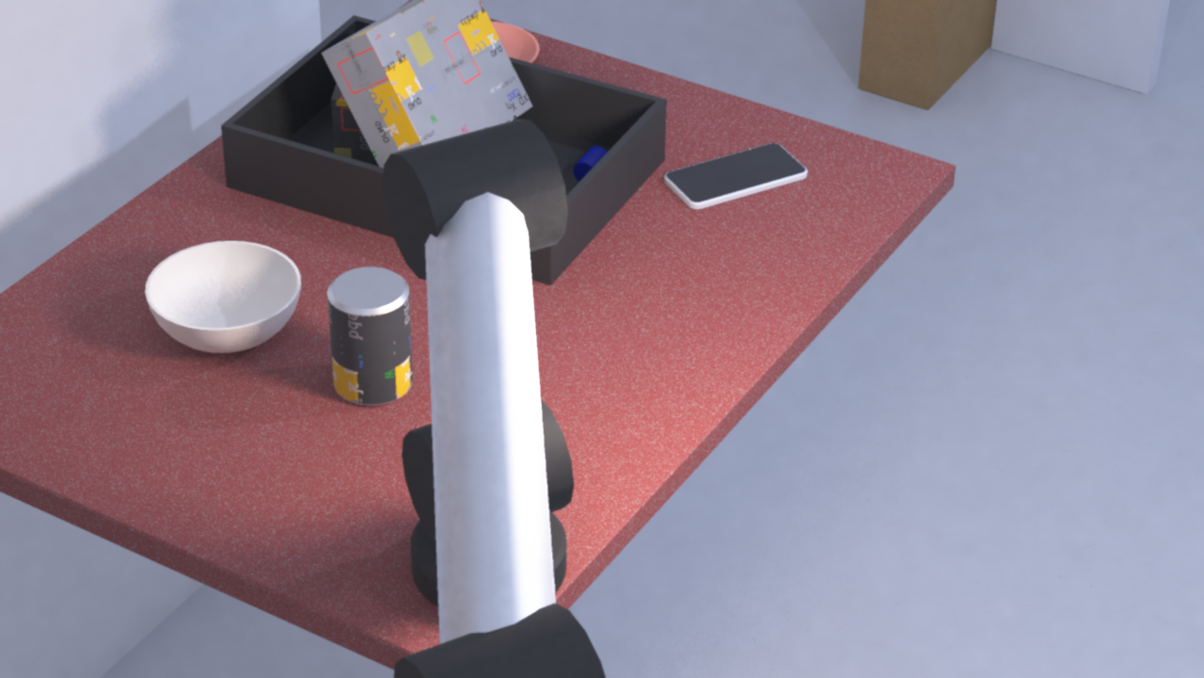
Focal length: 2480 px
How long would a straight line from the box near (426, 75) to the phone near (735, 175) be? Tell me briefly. ~0.34 metres
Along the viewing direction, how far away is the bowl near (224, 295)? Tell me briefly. Its depth is about 2.41 metres.
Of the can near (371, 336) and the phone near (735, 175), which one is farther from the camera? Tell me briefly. The phone is further.
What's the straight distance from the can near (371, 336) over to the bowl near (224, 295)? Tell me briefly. I get 0.24 metres.
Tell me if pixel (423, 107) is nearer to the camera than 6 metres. Yes.
